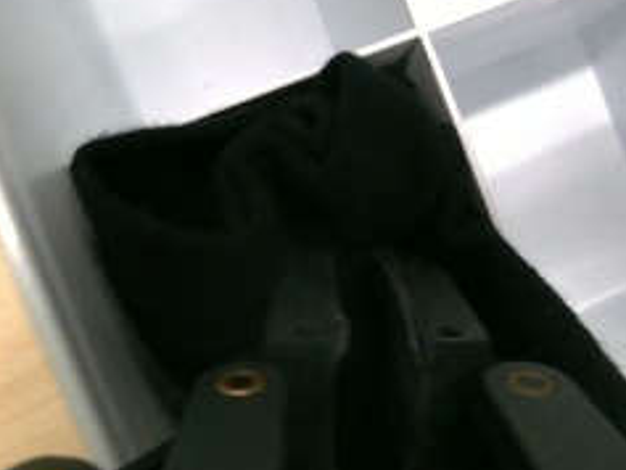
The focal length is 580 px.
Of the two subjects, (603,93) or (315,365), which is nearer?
(315,365)

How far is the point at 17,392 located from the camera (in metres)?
0.140

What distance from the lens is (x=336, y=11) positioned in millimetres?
144

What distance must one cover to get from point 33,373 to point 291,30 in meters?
0.108

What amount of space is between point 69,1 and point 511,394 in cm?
13.2

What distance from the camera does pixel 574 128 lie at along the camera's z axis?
0.150 metres

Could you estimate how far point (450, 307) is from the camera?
0.082 meters

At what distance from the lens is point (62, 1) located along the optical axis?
0.138m

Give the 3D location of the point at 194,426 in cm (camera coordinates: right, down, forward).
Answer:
(-1.3, 2.1, 6.2)

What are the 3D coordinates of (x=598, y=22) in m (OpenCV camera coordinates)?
(0.069, -0.051, 0.142)

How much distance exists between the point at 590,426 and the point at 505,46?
0.099 m

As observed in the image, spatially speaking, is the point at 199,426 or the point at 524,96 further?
the point at 524,96

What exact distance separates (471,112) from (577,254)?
4.6 centimetres

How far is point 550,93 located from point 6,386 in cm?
15.6

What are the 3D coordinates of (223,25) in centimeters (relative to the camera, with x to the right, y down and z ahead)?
(-2.2, -5.2, 14.4)

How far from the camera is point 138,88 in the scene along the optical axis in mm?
141

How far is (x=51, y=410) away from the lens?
140mm

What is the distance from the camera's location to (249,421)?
6.3 cm

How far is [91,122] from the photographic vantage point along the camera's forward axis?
13.8 centimetres
